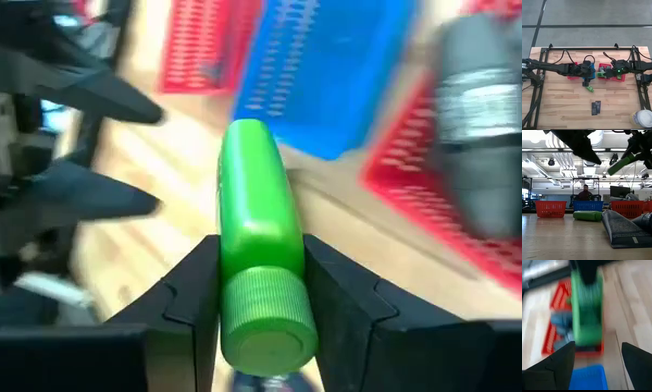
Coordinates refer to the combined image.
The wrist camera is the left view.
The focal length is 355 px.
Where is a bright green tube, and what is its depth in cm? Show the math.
Pixel: (256, 223)
Edge pixels: (220, 249), (303, 245)
Size in the image = √((303 - 220)² + (249 - 245)²) = 83 px
Physical size ≈ 2.1 cm
Distance from the camera = focal length · physical size / size in the image = 355 · 2.1 / 83 = 9.0 cm
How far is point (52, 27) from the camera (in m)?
0.163
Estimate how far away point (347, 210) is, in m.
0.290
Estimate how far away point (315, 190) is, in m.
0.312
